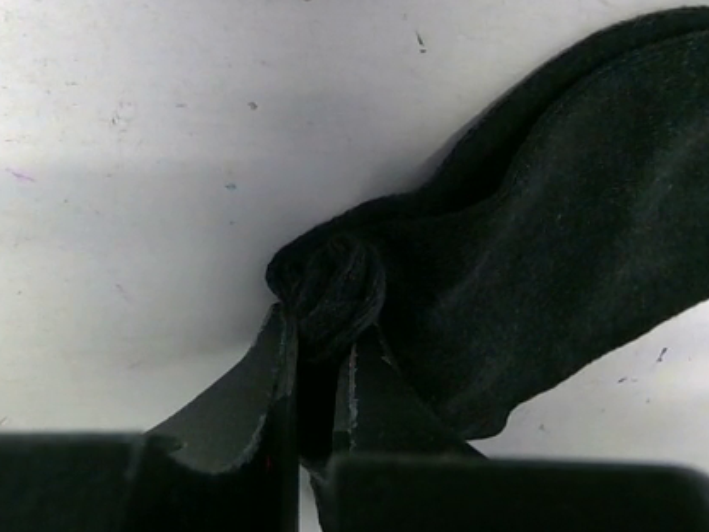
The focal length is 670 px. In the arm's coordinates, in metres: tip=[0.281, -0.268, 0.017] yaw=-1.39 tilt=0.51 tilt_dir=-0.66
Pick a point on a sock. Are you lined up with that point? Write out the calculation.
Sock: at (668, 169)
Going straight down, the gripper lands at: (316, 297)
Error right in the picture ≈ 0.089 m
Error up in the picture ≈ 0.022 m
Picture right, in the arm's axes = (cos(yaw), sin(yaw)) = (cos(-1.39), sin(-1.39)) = (0.180, -0.984)
Picture up, in the arm's axes = (-sin(yaw), cos(yaw)) = (0.984, 0.180)
Move = error right * picture right + error up * picture up = 0.089 * (0.180, -0.984) + 0.022 * (0.984, 0.180) = (0.038, -0.084) m
Target = tip + move = (0.281, -0.268) + (0.038, -0.084) = (0.319, -0.352) m
Length of the move = sqrt(0.038^2 + (-0.084)^2) = 0.092 m
Lined up (within 0.02 m)? 0.092 >= 0.02, so no
